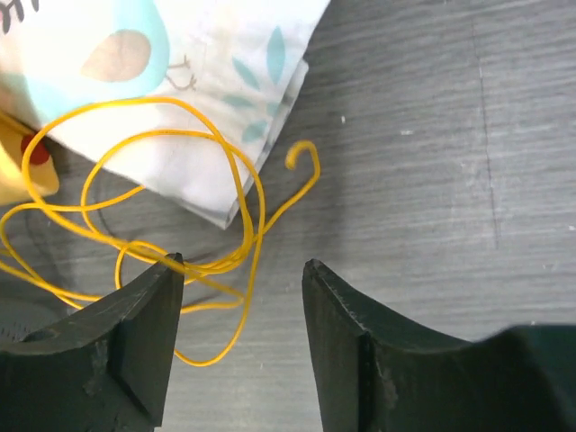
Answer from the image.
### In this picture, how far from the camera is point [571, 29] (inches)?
~4.7 in

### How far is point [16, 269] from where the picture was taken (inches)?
~7.2 in

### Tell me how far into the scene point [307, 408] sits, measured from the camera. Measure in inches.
~7.6 in

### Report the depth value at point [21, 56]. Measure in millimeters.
~130 mm

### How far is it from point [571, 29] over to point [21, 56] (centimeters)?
~17.6 cm

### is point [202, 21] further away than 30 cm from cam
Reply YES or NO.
NO

